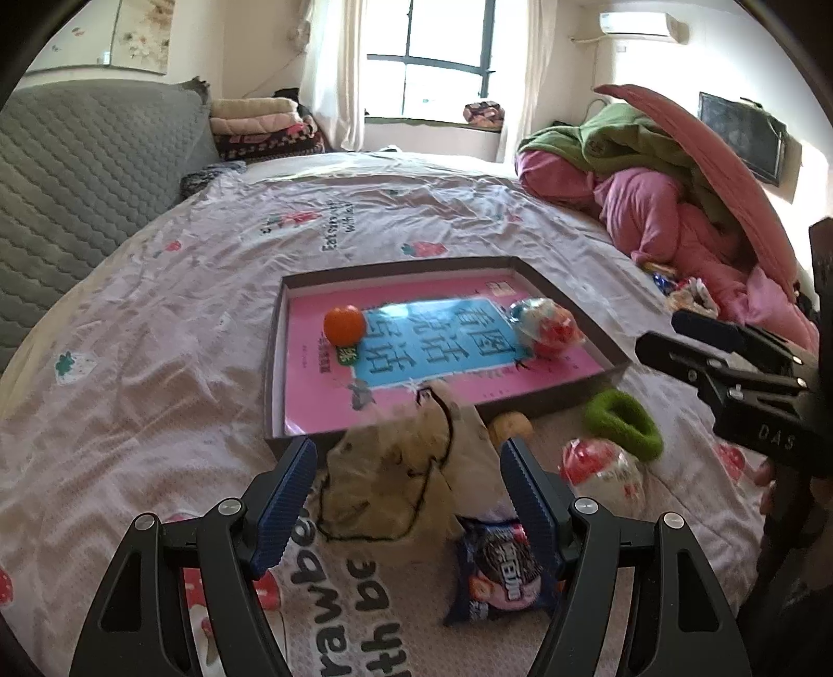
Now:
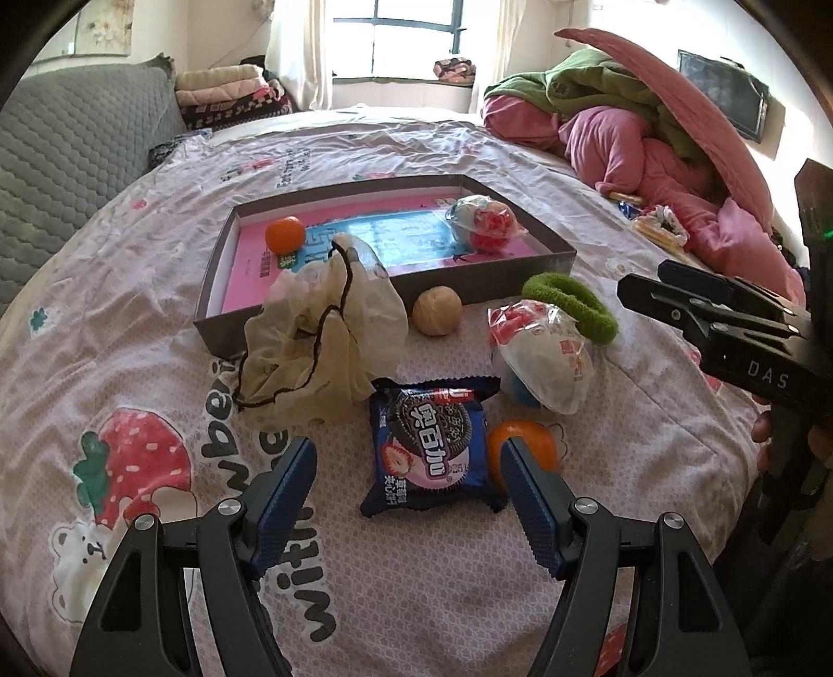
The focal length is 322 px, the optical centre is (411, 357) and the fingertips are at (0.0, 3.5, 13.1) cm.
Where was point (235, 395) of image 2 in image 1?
[318, 521]
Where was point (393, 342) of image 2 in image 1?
[484, 490]
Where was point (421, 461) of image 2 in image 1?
[501, 588]
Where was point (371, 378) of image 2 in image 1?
[459, 518]
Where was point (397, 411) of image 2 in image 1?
[483, 549]
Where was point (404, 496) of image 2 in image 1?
[486, 616]
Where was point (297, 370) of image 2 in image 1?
[390, 512]
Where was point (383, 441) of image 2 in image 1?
[470, 572]
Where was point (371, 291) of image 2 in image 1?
[466, 441]
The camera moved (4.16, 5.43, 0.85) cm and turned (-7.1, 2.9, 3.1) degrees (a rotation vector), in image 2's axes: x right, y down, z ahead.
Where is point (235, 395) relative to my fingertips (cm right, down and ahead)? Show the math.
In image 1: (318, 521)
Lens distortion: too large to triangulate
Depth ≈ 15.8 cm
Right of the camera ≈ -9.8 cm
Down from the camera ≈ 2.1 cm
From the fingertips = (right, down, depth) − fingertips = (-9.8, 2.1, 15.8) − (0.0, 3.5, 13.1) = (-9.8, -1.4, 2.7) cm
Would the fingertips close on that exact spot? no
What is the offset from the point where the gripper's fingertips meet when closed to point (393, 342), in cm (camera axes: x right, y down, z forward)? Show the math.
In image 1: (484, 490)
Lens distortion: too large to triangulate
Depth ≈ 15.3 cm
Right of the camera = (x − centre x) × depth / focal length = (393 − 411) × 15.3 / 322 = -0.9 cm
Down from the camera = (y − centre y) × depth / focal length = (342 − 357) × 15.3 / 322 = -0.7 cm
From the fingertips = (right, down, depth) − fingertips = (-0.9, -0.7, 15.3) − (0.0, 3.5, 13.1) = (-0.9, -4.2, 2.2) cm
Would the fingertips close on that exact spot? no
